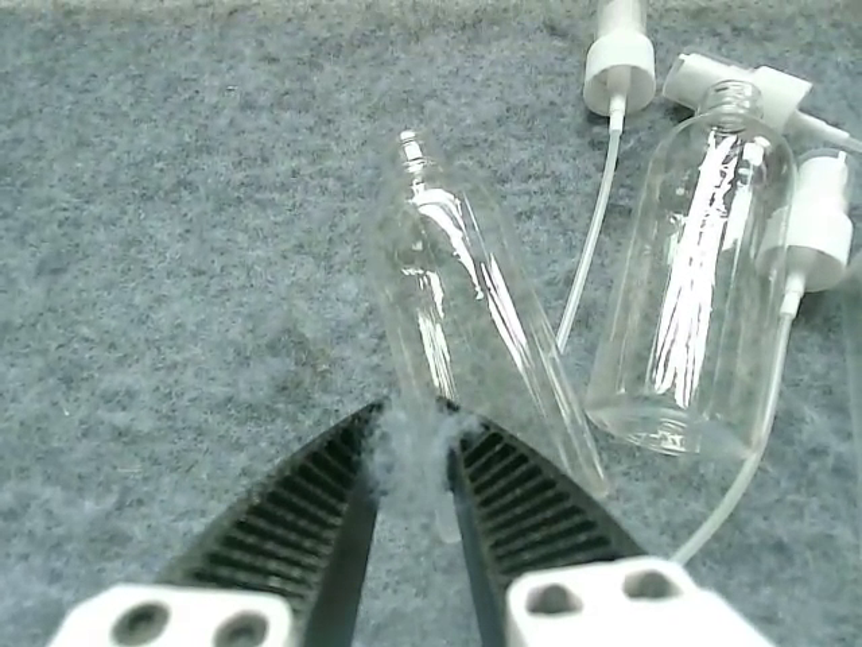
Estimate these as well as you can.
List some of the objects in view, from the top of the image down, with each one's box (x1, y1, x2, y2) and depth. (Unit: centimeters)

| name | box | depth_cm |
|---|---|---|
| white spray pump | [556, 0, 656, 350] | 19.6 |
| white spray pump | [663, 51, 862, 152] | 20.3 |
| clear plastic bottle | [586, 81, 795, 457] | 15.7 |
| clear plastic bottle | [368, 131, 607, 497] | 17.7 |
| clear plastic bottle | [842, 253, 862, 551] | 18.9 |

